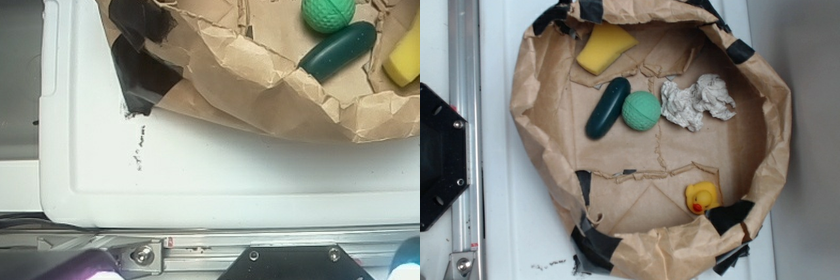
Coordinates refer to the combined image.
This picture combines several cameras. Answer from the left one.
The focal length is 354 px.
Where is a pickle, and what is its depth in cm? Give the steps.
Position in the image: (338, 49)
Edge pixels: (329, 36), (347, 64)
Size in pixels = √((347 − 329)² + (64 − 36)²) = 33 px
Physical size ≈ 2.6 cm
Distance = focal length × physical size / size in pixels = 354 × 2.6 / 33 = 27.9 cm
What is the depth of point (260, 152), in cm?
26.3
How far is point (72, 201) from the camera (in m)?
0.26
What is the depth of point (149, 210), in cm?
26.0
